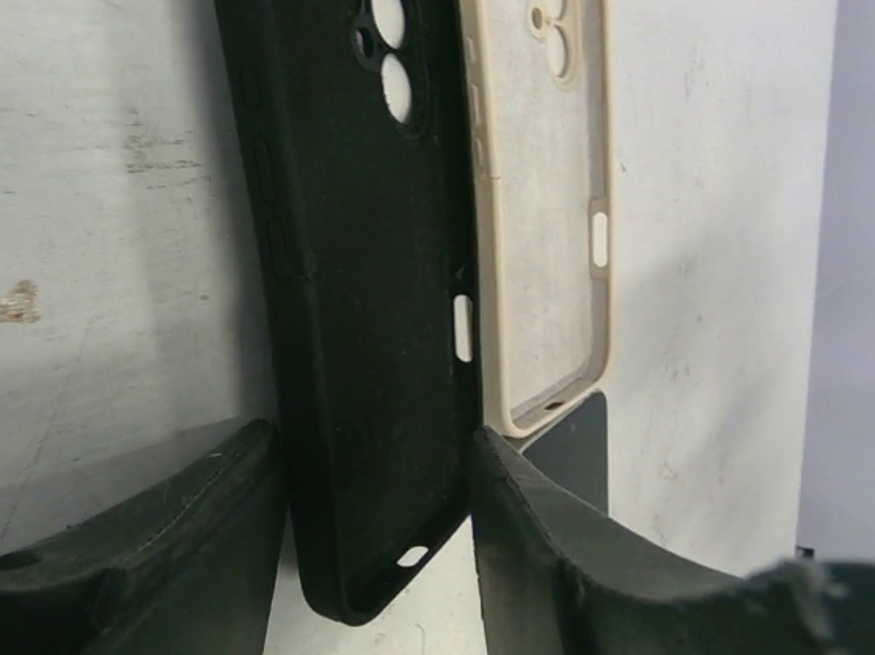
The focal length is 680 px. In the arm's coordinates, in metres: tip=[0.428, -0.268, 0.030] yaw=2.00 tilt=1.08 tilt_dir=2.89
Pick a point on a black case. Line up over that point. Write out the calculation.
Black case: at (357, 176)
Where the gripper would land: (353, 432)
Offset right in the picture ~ 0.003 m
Offset up in the picture ~ 0.056 m
Picture right, in the arm's axes = (cos(yaw), sin(yaw)) = (cos(2.00), sin(2.00)) = (-0.416, 0.909)
Picture up, in the arm's axes = (-sin(yaw), cos(yaw)) = (-0.909, -0.416)
Move = offset right * picture right + offset up * picture up = 0.003 * (-0.416, 0.909) + 0.056 * (-0.909, -0.416) = (-0.052, -0.021) m
New position = tip + move = (0.428, -0.268) + (-0.052, -0.021) = (0.376, -0.289) m
Distance to move = sqrt((-0.052)**2 + (-0.021)**2) = 0.056 m
Lined up already (within 0.02 m)? 0.056 >= 0.02, so no
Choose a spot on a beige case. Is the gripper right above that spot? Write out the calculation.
Beige case: at (533, 13)
Where the gripper would land: (353, 432)
Offset right in the picture ~ 0.090 m
Offset up in the picture ~ 0.115 m
Picture right, in the arm's axes = (cos(yaw), sin(yaw)) = (cos(2.00), sin(2.00)) = (-0.416, 0.909)
Picture up, in the arm's axes = (-sin(yaw), cos(yaw)) = (-0.909, -0.416)
Move = offset right * picture right + offset up * picture up = 0.090 * (-0.416, 0.909) + 0.115 * (-0.909, -0.416) = (-0.142, 0.034) m
New position = tip + move = (0.428, -0.268) + (-0.142, 0.034) = (0.286, -0.234) m
Distance to move = sqrt((-0.142)**2 + 0.034**2) = 0.146 m
Lined up (within 0.02 m)? 0.146 >= 0.02, so no
